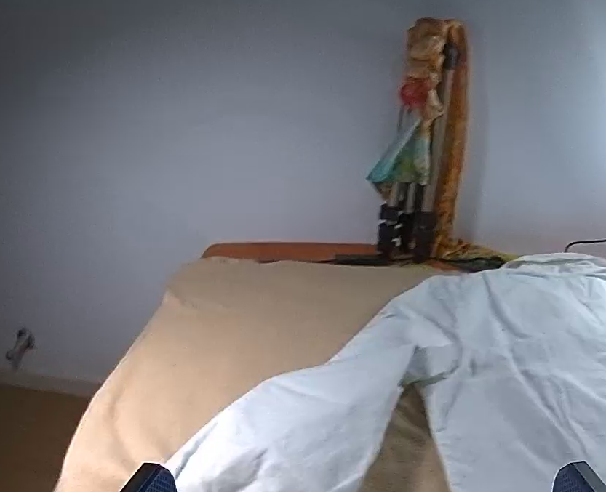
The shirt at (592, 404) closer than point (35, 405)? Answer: yes
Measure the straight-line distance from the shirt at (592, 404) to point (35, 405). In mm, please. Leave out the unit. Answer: 1057
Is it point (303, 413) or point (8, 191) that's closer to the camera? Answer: point (303, 413)
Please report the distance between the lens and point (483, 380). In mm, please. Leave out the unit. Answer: 340
